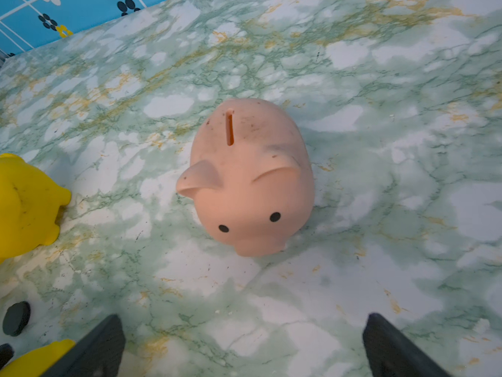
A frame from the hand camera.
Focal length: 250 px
Can you estimate how wide the pale pink piggy bank actually is in centimeters? A rough figure will do.
10 cm.
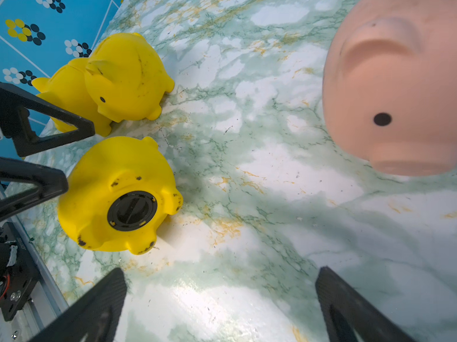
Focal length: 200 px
Can you estimate how wide the yellow piggy bank at (x=129, y=81) actually is in centimeters? A rough figure will do.
11 cm.
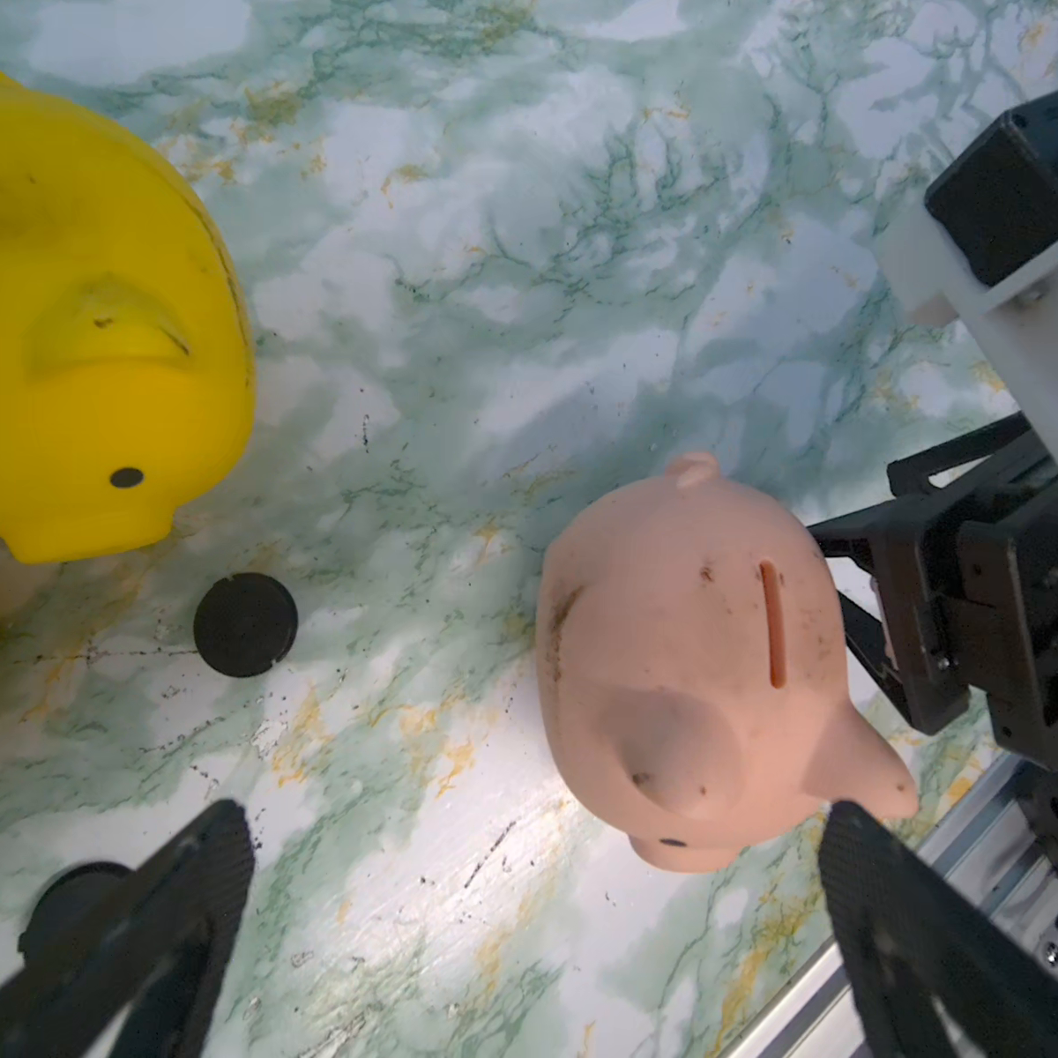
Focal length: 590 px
Can you estimate how wide the black disc at (x=245, y=614) actually is in centimeters? A rough figure will do.
4 cm.
